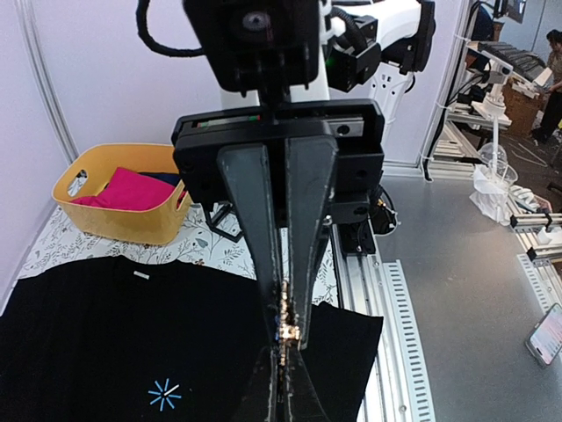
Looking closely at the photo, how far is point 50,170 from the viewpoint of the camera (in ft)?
2.148

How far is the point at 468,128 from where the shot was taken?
106.1cm

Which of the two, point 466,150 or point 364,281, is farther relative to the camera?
point 466,150

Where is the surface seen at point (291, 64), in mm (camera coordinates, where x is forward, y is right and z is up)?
(86, 4, 44)

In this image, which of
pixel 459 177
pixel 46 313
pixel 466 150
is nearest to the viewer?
pixel 46 313

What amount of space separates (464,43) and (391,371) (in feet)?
2.241

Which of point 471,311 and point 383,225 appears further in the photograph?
point 383,225

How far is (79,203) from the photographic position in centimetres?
52.5

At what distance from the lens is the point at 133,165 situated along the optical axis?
679mm

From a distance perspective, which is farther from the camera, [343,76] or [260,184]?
[343,76]

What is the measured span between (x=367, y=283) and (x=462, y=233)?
291 millimetres

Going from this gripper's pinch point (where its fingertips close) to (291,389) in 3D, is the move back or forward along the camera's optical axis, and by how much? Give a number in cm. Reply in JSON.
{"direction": "back", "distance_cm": 2.7}

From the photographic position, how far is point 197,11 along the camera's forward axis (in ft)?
0.210

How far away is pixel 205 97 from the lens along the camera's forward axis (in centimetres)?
66.1

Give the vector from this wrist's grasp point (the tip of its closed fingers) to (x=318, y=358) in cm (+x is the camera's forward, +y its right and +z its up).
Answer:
(32.7, 6.1, -18.1)

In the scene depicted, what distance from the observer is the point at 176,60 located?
0.594m

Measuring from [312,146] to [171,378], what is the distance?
43.5 cm

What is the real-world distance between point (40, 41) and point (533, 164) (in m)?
3.552

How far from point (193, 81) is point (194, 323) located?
1.700ft

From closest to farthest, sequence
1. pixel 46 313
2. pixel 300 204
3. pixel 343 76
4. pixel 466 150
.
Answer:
1. pixel 300 204
2. pixel 343 76
3. pixel 46 313
4. pixel 466 150

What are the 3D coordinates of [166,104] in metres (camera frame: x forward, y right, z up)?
(0.671, -0.275, 0.252)

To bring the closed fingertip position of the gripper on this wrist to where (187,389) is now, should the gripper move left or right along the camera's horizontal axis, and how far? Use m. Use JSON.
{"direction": "left", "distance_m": 0.137}

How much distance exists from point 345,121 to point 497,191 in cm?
68.4

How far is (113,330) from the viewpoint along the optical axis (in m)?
0.436

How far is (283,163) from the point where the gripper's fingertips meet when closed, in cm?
7.8

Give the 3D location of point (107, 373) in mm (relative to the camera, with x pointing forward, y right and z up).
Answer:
(379, -277, -268)

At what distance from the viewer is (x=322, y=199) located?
0.108 metres
